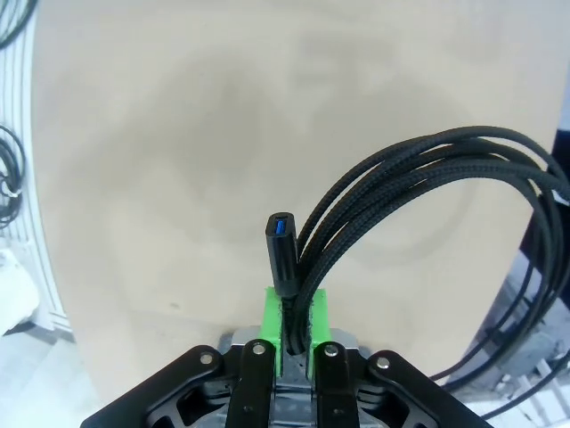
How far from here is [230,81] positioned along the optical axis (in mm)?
265

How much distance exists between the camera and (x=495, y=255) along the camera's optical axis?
32.6 centimetres

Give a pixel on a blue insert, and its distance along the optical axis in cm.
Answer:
(280, 227), 11.9 cm

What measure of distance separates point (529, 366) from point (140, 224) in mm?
1647

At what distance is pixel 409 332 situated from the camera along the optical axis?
1.222 ft

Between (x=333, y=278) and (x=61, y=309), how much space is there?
60.3 cm

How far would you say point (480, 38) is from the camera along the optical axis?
0.23m

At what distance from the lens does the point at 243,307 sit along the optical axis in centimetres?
36.3

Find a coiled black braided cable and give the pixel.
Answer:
(419, 191)

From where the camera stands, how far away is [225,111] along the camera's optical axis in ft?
0.90

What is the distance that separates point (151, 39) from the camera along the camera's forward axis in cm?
24.8

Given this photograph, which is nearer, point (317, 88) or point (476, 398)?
point (317, 88)

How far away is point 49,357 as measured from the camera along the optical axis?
63.1cm

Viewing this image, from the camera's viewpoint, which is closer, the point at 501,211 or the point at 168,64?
the point at 168,64

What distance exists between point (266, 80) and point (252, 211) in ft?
0.41

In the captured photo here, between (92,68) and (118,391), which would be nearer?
(92,68)

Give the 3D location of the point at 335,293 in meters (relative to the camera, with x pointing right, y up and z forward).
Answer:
(0.051, -0.082, 0.350)

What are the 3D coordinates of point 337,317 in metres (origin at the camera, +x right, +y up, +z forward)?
(0.057, -0.114, 0.365)

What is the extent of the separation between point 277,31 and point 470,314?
1.284 ft
